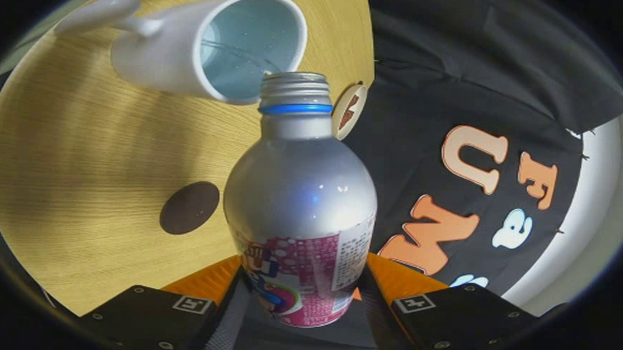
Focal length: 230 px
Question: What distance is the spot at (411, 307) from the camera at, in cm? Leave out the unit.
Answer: 6.8

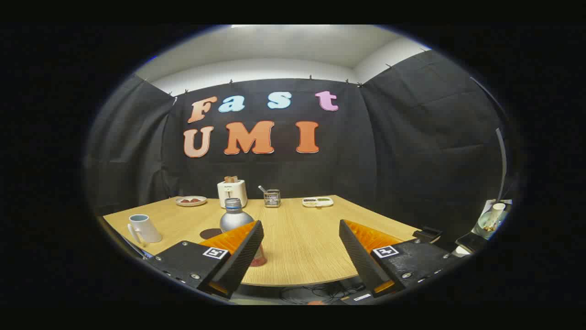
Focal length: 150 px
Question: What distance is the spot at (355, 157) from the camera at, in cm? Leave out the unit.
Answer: 112.1

